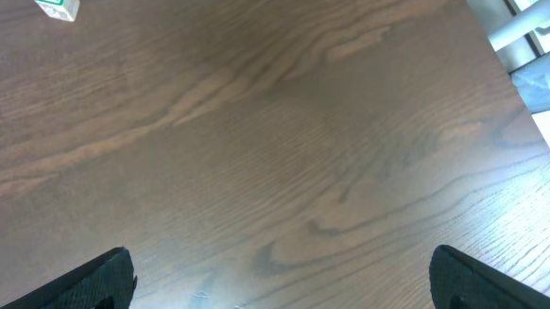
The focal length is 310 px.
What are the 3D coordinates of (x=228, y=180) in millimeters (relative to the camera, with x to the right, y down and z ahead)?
(-58, 33, 379)

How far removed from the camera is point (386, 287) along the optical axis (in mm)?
391

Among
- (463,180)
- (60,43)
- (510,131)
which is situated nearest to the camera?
(60,43)

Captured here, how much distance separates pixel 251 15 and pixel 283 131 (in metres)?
0.17

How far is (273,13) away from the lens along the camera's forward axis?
429 millimetres

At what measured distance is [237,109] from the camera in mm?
397

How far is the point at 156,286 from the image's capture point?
0.34 meters

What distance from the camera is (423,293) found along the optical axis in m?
0.40

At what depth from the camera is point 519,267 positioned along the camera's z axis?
0.43 meters

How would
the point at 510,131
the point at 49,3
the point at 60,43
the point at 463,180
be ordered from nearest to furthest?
the point at 49,3 < the point at 60,43 < the point at 463,180 < the point at 510,131

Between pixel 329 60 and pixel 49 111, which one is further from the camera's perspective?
pixel 329 60

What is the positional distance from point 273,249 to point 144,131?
0.699ft

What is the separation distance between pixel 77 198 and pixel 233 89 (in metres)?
0.22

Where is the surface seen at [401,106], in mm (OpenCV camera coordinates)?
(181, -69, 440)

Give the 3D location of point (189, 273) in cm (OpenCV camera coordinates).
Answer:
(-9.9, 13.8, 35.4)

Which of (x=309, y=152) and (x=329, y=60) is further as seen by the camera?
(x=329, y=60)

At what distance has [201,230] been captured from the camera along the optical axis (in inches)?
14.34

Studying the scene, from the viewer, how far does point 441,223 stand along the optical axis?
1.379 feet

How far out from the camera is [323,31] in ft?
1.44

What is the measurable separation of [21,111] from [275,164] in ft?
0.99

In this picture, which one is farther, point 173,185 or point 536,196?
point 536,196

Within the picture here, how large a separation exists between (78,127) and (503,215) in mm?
581

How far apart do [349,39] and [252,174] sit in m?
0.24
